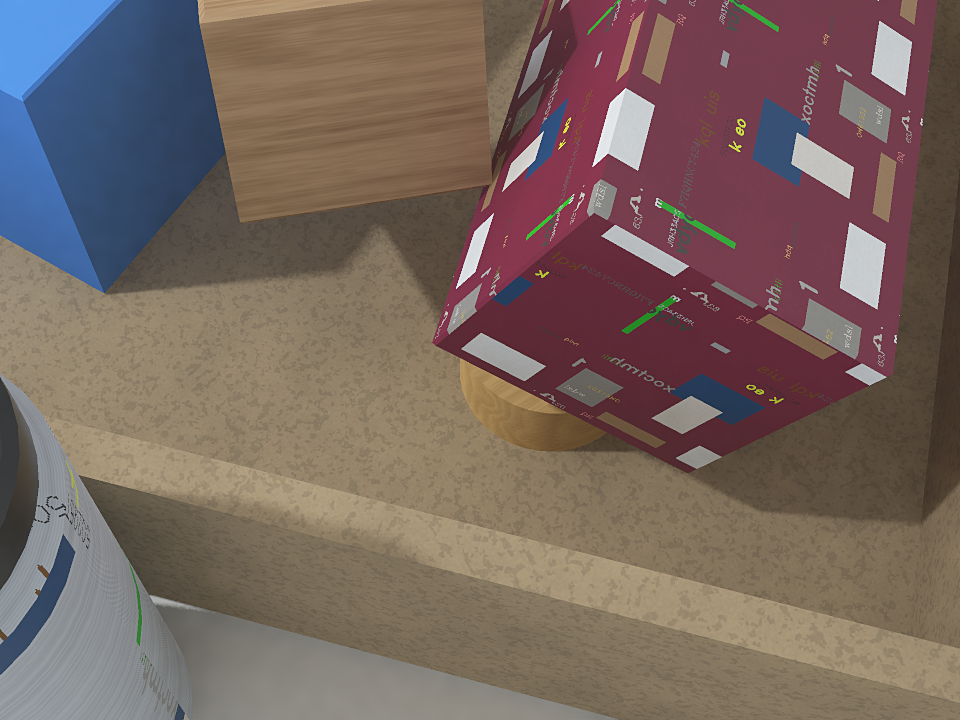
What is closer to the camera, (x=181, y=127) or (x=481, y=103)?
(x=481, y=103)

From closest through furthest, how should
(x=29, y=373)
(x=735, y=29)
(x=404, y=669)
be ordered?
(x=735, y=29) → (x=404, y=669) → (x=29, y=373)

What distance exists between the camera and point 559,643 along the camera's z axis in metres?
0.290

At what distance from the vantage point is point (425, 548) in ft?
0.887

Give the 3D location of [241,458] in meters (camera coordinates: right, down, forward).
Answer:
(-0.063, 0.026, 0.357)

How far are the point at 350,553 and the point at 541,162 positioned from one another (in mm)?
96

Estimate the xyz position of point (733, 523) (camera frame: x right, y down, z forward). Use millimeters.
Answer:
(66, 43, 352)

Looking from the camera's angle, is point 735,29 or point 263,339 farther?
point 263,339

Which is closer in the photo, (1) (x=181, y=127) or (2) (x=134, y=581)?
(2) (x=134, y=581)

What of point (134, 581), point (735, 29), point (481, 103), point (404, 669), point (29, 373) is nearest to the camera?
point (134, 581)

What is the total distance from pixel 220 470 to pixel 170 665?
5.1 centimetres

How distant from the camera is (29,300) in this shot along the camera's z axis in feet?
1.244

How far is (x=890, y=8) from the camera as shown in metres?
0.321

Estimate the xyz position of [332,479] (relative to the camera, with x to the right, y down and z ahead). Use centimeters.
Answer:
(-3.9, 3.2, 35.5)

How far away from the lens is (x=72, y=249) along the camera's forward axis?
366mm

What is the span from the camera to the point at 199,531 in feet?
0.944

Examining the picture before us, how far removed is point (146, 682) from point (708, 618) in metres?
0.115

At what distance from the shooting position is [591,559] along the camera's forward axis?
27.0 centimetres

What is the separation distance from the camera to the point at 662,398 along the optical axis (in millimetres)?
306

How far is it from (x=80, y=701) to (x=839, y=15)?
221 millimetres

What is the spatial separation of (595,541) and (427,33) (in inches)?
5.35

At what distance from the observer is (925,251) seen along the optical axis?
0.394 m

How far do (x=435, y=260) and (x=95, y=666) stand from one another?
17.8 cm
